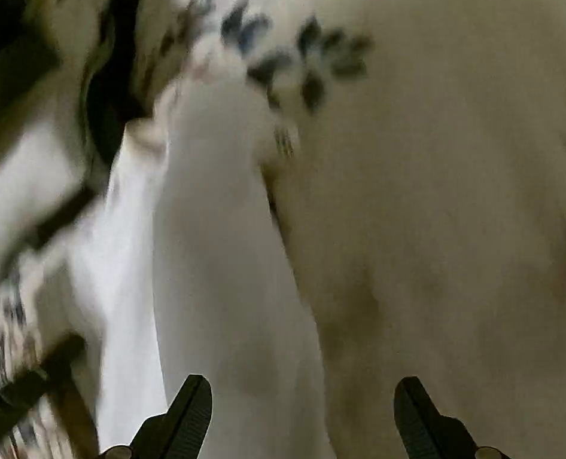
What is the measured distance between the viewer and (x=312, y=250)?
17.6 cm

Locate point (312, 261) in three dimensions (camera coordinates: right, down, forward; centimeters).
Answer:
(1.4, 1.5, 17.6)

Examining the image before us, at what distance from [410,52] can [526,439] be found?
0.636 ft

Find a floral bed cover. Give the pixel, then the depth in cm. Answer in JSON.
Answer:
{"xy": [544, 150], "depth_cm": 13.5}

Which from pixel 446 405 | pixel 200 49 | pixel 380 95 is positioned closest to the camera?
pixel 446 405

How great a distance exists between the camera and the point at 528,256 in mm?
131

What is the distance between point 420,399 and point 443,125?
124 mm

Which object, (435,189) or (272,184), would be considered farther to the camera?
(272,184)

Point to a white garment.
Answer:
[239, 300]

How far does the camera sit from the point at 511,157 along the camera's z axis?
141 mm

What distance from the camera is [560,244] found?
0.411 ft

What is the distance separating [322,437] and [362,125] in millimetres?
152

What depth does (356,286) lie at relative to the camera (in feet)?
0.536

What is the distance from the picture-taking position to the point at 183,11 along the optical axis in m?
0.259

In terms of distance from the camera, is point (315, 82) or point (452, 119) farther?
point (315, 82)

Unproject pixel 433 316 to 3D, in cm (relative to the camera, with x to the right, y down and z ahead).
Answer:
(6.4, 3.6, 14.5)

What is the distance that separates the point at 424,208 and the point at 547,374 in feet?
0.299

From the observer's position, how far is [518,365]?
0.124 meters

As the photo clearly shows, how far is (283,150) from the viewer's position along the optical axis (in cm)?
19.4
